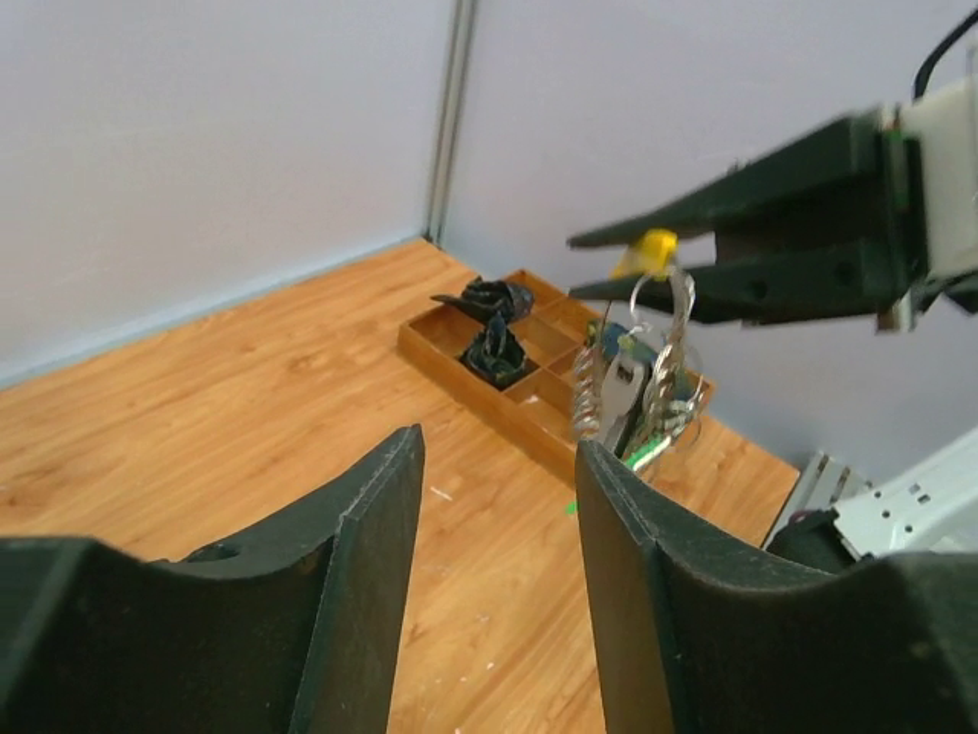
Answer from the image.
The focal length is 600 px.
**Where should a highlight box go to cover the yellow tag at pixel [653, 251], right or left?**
right

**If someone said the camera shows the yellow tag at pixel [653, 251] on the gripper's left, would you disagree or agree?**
disagree

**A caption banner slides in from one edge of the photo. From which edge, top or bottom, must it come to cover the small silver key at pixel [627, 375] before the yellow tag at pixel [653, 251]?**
bottom

